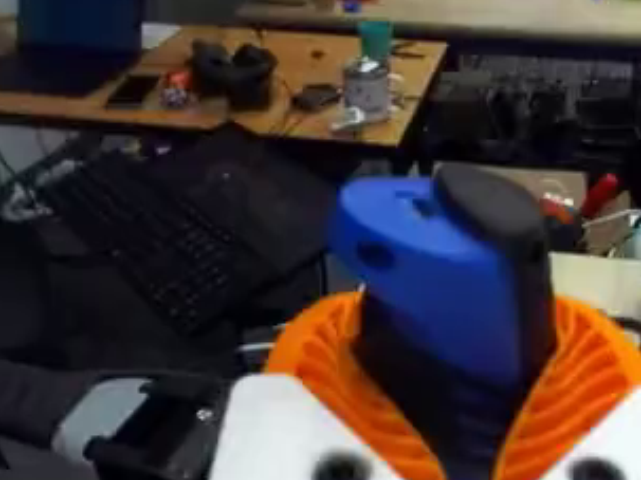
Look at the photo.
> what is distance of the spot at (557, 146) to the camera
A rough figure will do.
2.7 m.
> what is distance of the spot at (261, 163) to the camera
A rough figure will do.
1.2 m.
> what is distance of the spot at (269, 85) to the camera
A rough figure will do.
1.7 m.
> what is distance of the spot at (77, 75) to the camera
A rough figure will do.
1.9 m.
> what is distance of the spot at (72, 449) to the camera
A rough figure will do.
0.4 m.
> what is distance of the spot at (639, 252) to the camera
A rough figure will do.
0.9 m.
